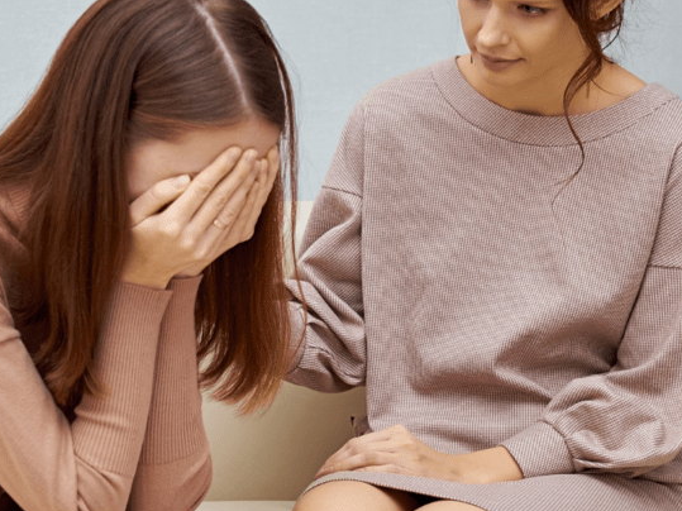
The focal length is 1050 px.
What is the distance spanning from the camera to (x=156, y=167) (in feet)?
3.22

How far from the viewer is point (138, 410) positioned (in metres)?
1.01

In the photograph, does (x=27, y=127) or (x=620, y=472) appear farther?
(x=620, y=472)

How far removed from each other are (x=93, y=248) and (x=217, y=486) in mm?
768

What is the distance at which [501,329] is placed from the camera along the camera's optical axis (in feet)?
4.53

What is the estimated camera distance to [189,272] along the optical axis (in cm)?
104

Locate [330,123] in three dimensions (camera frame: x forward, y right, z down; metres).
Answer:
(2.08, -0.02, -0.26)

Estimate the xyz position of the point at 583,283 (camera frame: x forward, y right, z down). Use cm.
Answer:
(136, 31, 4)

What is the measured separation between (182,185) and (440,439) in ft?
1.93

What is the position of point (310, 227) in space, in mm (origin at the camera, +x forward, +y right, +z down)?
(1504, -44, -41)

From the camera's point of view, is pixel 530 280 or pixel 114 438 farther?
pixel 530 280

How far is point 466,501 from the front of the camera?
3.85 feet

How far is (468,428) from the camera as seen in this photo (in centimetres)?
139

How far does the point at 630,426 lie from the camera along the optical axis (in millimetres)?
1313

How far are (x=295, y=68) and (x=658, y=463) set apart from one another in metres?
1.02

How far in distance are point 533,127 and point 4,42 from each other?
3.15 ft

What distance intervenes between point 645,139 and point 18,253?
80cm

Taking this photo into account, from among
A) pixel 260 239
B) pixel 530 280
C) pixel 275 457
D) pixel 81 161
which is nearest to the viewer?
pixel 81 161

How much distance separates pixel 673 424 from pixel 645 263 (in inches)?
8.0

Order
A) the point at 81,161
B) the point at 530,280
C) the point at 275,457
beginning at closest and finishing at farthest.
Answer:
the point at 81,161, the point at 530,280, the point at 275,457

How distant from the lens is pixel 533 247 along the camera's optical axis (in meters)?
1.40

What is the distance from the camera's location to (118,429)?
100cm

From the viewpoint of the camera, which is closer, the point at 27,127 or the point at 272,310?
the point at 27,127
